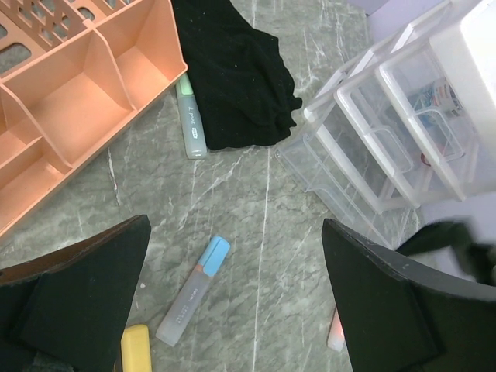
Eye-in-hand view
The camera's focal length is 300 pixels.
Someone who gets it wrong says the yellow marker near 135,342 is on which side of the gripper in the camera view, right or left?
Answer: right
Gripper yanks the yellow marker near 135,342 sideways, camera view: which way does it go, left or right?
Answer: right
